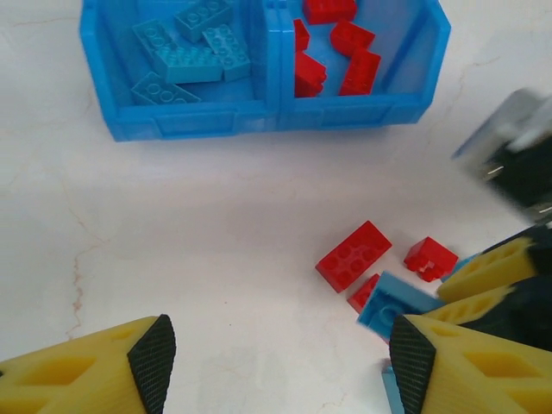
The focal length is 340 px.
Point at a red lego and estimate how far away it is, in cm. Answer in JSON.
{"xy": [366, 245], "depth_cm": 30.0}
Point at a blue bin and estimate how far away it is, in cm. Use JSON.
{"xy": [410, 29], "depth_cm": 33.3}
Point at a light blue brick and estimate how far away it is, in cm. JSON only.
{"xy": [221, 39], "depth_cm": 38.1}
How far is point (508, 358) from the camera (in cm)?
6.8
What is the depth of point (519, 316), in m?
0.123
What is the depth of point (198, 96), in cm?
36.8
